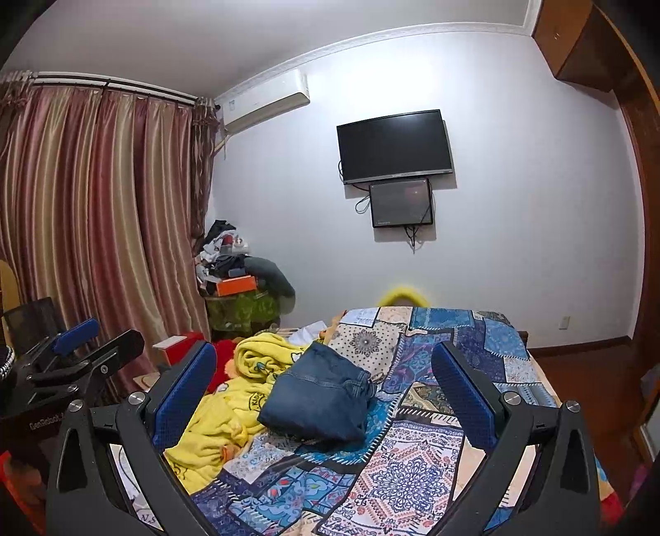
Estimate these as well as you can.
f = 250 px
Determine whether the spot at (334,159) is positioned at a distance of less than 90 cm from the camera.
No
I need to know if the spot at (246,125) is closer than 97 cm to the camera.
No
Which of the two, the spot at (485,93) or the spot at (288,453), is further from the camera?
spot at (485,93)
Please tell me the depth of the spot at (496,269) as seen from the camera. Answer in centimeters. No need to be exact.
136
